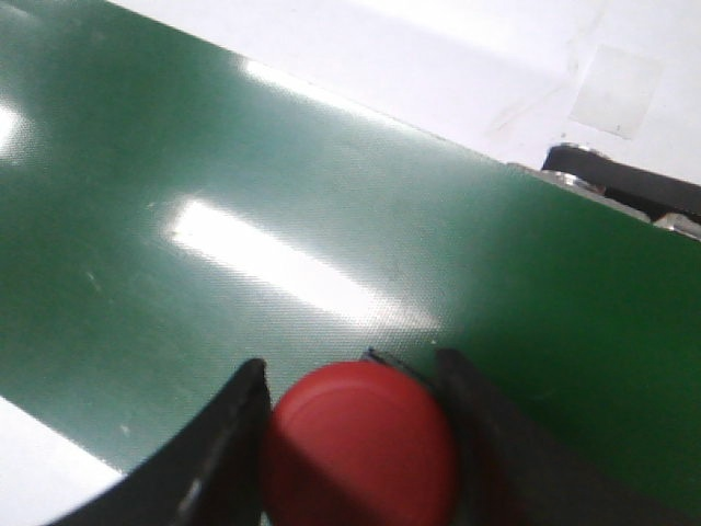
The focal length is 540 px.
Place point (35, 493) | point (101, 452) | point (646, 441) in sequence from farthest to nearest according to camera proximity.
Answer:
point (35, 493) → point (101, 452) → point (646, 441)

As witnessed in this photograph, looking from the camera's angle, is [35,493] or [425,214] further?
[35,493]

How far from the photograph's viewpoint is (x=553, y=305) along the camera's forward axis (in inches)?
6.67

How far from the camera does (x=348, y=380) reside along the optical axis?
98mm

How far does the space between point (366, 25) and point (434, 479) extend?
240mm

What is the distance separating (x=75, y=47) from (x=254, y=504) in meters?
0.194

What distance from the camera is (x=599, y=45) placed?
255mm

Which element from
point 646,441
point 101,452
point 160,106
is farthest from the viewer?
point 160,106

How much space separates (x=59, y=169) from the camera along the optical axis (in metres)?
0.204

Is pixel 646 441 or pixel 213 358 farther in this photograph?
pixel 213 358

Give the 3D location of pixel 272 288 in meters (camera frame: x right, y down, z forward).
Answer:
(-0.025, 0.013, 0.184)

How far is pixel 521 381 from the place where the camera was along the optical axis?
0.548 feet

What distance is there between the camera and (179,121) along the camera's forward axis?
0.200 metres

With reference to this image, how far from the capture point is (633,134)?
0.246m

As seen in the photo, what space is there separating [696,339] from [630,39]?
157 mm

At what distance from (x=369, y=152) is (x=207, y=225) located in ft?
0.206

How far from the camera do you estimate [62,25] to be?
0.707 ft

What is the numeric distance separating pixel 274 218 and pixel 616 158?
16.0 cm

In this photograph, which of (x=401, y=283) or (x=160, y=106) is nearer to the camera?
(x=401, y=283)

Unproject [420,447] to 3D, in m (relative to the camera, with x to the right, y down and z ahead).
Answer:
(0.012, 0.033, 0.092)

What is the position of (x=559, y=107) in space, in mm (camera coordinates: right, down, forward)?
(99, -66, 253)

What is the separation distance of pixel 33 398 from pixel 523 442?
17.5 cm

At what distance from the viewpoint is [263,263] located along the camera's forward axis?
18.6 centimetres
